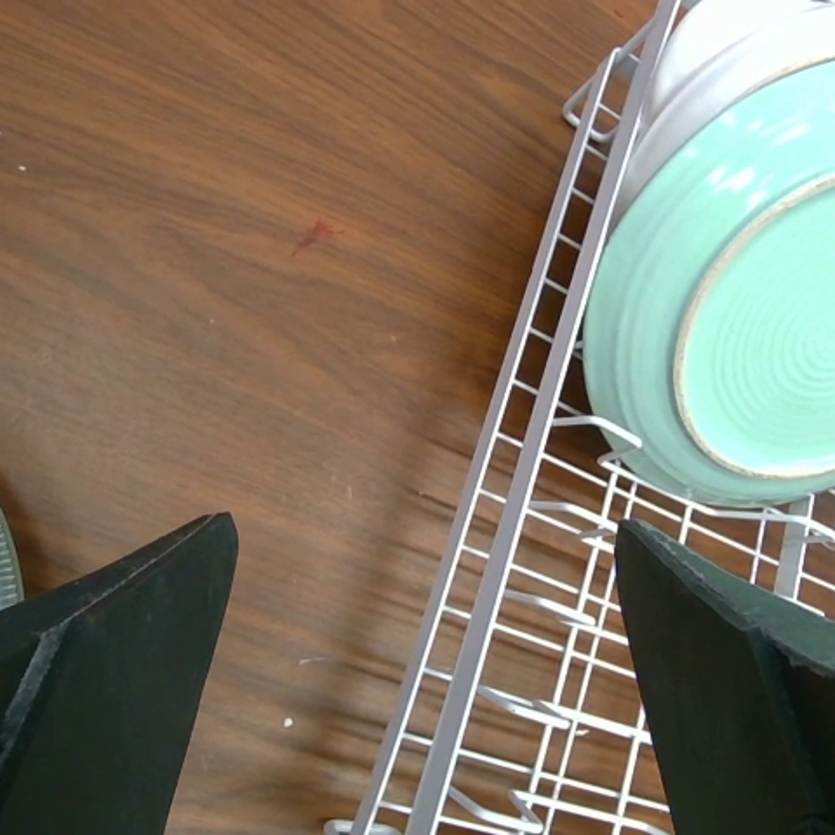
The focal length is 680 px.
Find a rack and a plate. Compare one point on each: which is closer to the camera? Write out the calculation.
Rack: pixel (515, 731), depth ≈ 33.3 cm
Plate: pixel (799, 279), depth ≈ 25.4 cm
Compare the depths: 25.4 < 33.3
Closer: plate
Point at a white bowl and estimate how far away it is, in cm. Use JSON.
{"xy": [828, 33], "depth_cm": 24.2}
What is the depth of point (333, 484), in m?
0.316
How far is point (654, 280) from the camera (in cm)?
25.5
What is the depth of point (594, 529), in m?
0.361
